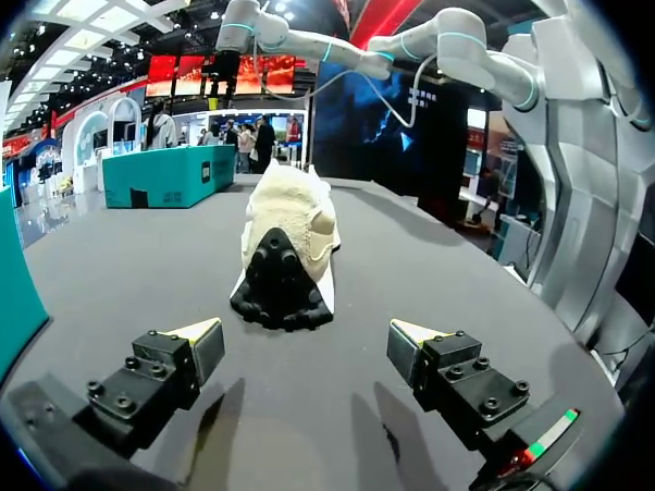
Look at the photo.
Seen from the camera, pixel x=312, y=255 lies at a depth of 16.4 cm.
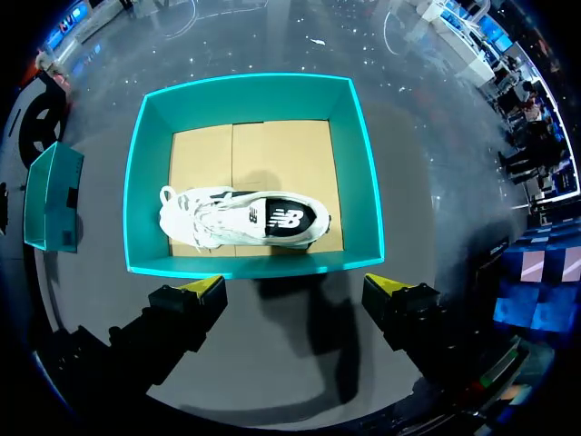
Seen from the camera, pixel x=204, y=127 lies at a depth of 36.0 cm.
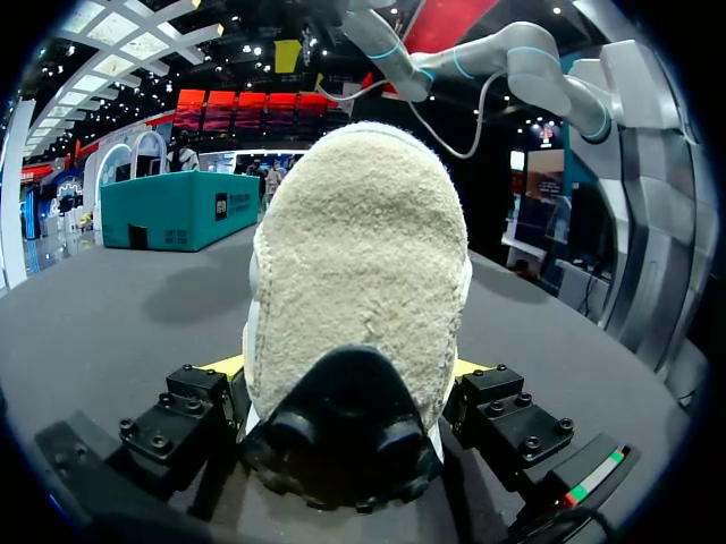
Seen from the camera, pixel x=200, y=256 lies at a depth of 33.4 cm.
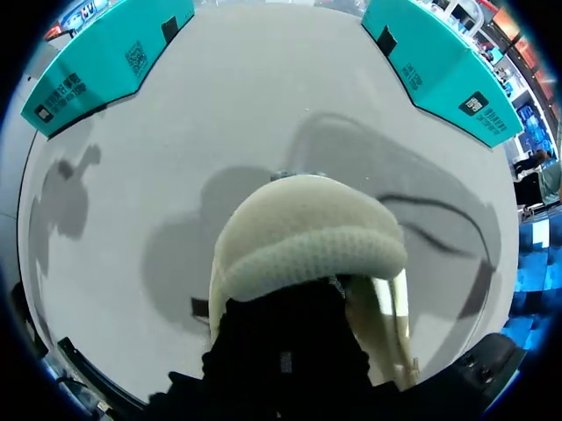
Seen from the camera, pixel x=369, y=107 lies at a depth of 18.5 cm.
